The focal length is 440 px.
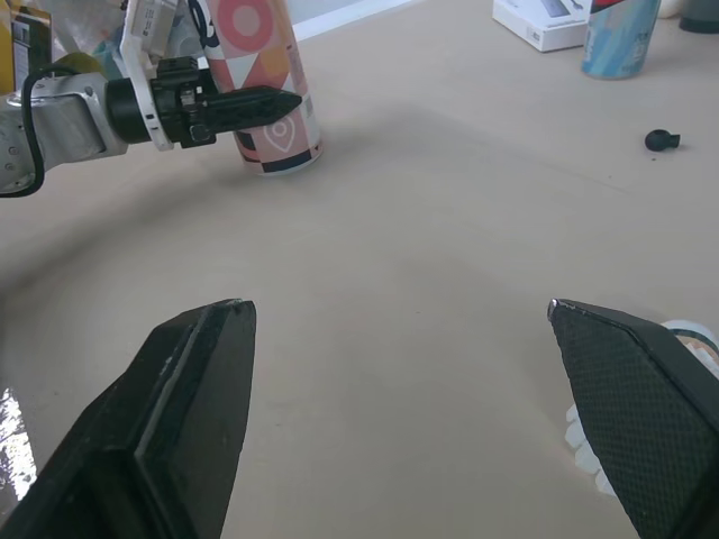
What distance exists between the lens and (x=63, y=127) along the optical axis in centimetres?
29.9

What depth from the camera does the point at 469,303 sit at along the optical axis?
0.217m

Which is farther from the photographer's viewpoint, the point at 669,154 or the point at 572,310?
the point at 669,154

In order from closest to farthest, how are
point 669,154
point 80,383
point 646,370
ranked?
1. point 646,370
2. point 80,383
3. point 669,154

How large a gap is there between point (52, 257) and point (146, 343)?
0.964ft

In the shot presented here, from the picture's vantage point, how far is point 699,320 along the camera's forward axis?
0.188m

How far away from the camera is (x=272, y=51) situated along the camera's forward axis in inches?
12.11

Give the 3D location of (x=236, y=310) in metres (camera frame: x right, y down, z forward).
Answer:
(-0.023, 0.007, 0.085)

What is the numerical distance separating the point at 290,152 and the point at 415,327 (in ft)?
0.634

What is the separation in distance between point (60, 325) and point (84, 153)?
133mm

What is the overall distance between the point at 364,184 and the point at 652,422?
264 mm

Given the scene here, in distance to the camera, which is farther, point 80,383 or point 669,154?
point 669,154

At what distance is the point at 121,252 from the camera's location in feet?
0.970

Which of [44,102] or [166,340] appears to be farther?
[44,102]

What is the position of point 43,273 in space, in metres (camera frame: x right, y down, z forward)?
(-0.209, 0.001, 0.292)

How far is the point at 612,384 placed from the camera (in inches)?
3.02

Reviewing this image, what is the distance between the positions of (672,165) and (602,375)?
267mm

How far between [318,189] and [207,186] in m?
0.092

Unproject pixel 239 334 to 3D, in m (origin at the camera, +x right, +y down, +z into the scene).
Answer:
(-0.023, 0.012, 0.087)

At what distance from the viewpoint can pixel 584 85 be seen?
38.1 centimetres

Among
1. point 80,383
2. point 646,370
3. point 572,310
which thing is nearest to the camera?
point 646,370

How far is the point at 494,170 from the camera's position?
305 millimetres

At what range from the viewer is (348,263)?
0.832 ft
